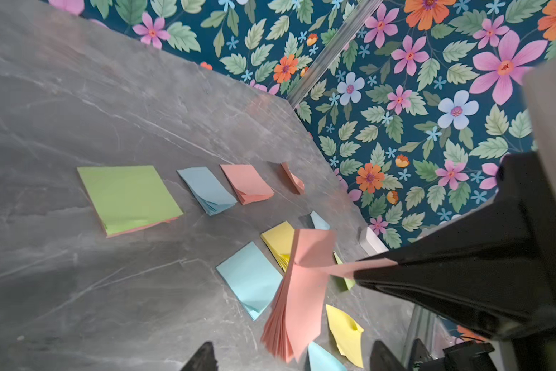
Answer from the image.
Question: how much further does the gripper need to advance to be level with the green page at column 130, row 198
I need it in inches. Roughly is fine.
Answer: 7 inches.

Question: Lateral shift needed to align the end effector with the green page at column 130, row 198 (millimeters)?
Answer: Left 178 millimeters.

